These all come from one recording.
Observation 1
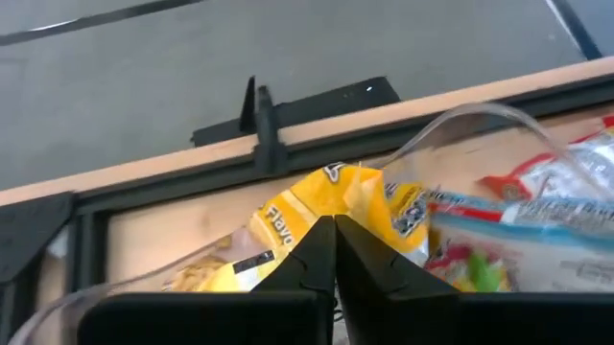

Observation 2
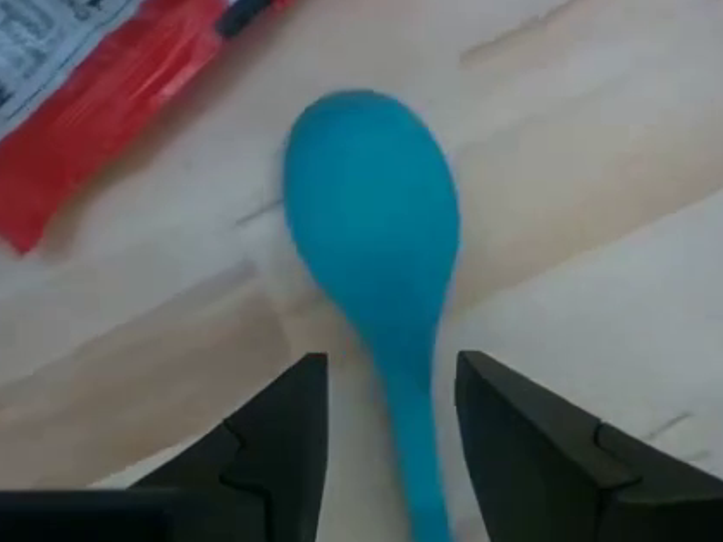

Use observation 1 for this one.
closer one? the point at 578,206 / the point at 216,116 Out of the point at 578,206 and the point at 216,116, closest to the camera is the point at 578,206.
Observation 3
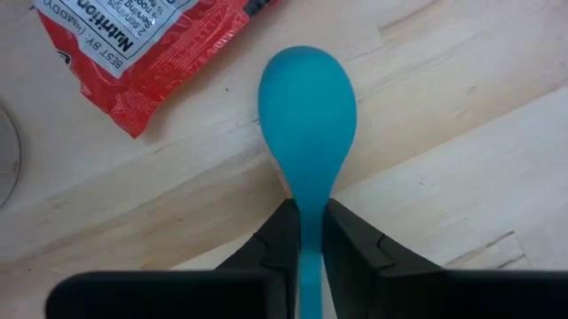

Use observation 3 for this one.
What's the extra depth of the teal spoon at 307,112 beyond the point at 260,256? From the camera, the teal spoon at 307,112 is more distant than the point at 260,256 by 0.1 feet.
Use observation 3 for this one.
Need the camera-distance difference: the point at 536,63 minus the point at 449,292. The point at 536,63 is farther from the camera than the point at 449,292 by 0.3 feet.
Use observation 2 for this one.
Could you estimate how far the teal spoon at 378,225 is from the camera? Measured from the camera, the teal spoon at 378,225 is 0.4 feet away.
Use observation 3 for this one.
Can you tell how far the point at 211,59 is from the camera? The distance from the camera to the point at 211,59 is 0.4 feet.
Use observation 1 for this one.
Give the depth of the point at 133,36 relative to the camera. Relative to the camera, the point at 133,36 sits at a depth of 5.1 feet.
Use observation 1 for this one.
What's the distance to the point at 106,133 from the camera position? The point at 106,133 sits 4.4 feet from the camera.
